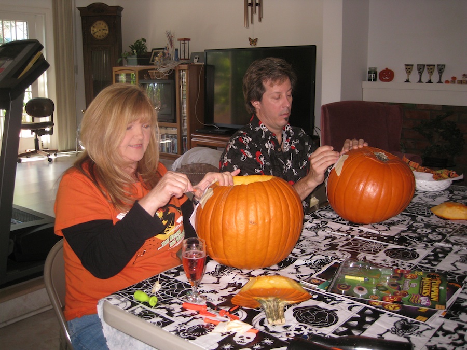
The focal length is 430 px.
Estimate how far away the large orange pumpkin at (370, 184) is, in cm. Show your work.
Edge pixels: (326, 184), (415, 184)
Real size: about 31.4 cm
Size in the image = 415 - 326 = 89 px
Distance = focal length * real size / size in the image = 430 * 31.4 / 89 = 151.7 cm
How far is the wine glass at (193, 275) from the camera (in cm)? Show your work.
Edge pixels: (194, 237), (194, 303)
Real size: about 14.9 cm
Size in the image = 303 - 237 = 66 px
Distance = focal length * real size / size in the image = 430 * 14.9 / 66 = 97.1 cm
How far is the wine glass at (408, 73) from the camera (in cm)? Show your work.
Edge pixels: (408, 64), (408, 82)
Real size: about 18.5 cm
Size in the image = 82 - 64 = 18 px
Distance = focal length * real size / size in the image = 430 * 18.5 / 18 = 441.9 cm
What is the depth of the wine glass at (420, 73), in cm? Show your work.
Edge pixels: (420, 64), (420, 82)
Real size: about 18.4 cm
Size in the image = 82 - 64 = 18 px
Distance = focal length * real size / size in the image = 430 * 18.4 / 18 = 439.6 cm
